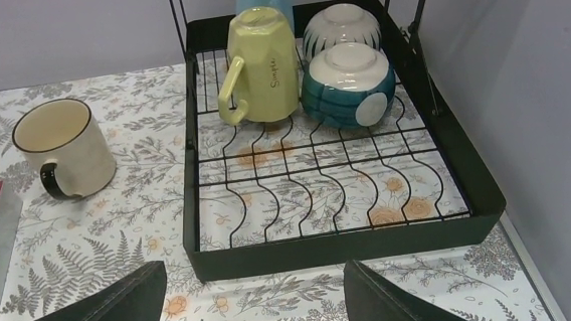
From the camera's view, can you rule out the cream mug at pixel x=67, y=152 being to the right of the yellow mug at pixel x=261, y=79?
Answer: yes
Suppose the robot picks up the cream mug at pixel x=67, y=152, then the yellow mug at pixel x=261, y=79. Which way does its hand move between the picks, right or left?
Answer: right
Zoomed in at the bottom of this image and scrolling up, which of the yellow mug at pixel x=261, y=79 or the cream mug at pixel x=67, y=152 comes into view first?
Answer: the cream mug
